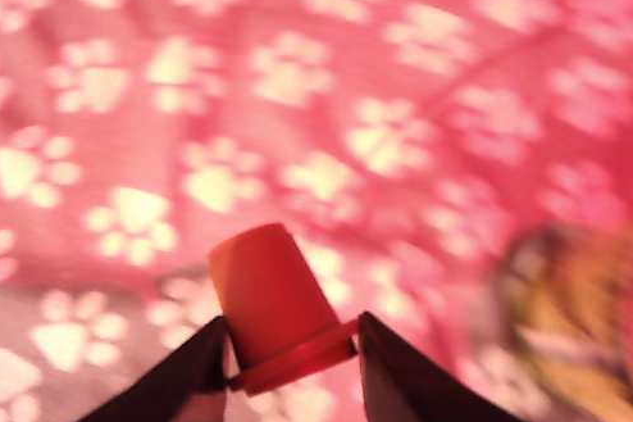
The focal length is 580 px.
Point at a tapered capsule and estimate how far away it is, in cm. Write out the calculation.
Pixel: (272, 303)
Edge pixels: (246, 231), (302, 377)
Size in the image = √((302 - 246)² + (377 - 231)²) = 156 px
Real size ≈ 3.3 cm
Distance = focal length × real size / size in the image = 580 × 3.3 / 156 = 12.3 cm
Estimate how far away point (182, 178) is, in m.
0.23
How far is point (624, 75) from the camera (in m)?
0.25
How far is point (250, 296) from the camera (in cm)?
12.0
